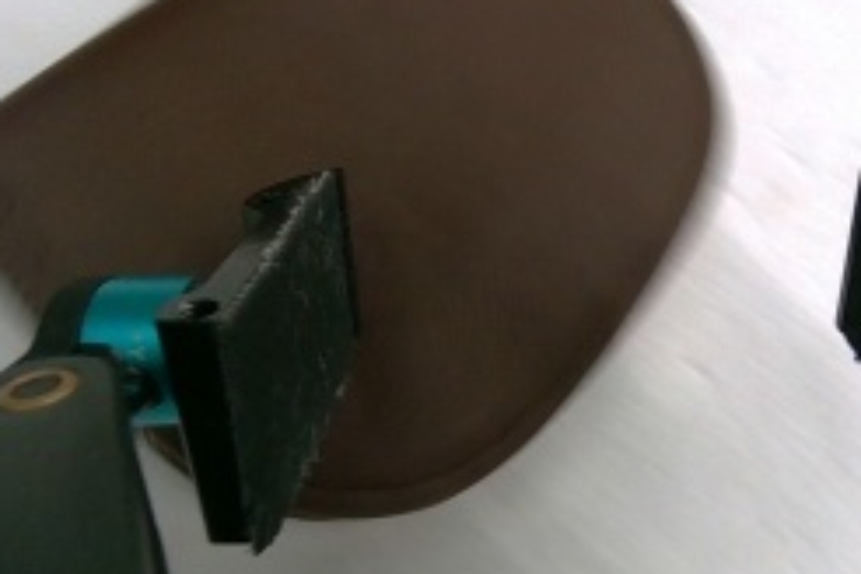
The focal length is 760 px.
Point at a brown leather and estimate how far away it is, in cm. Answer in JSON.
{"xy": [463, 159], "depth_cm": 14.0}
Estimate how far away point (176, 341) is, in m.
0.069
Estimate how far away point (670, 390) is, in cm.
14.0
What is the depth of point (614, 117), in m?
0.156
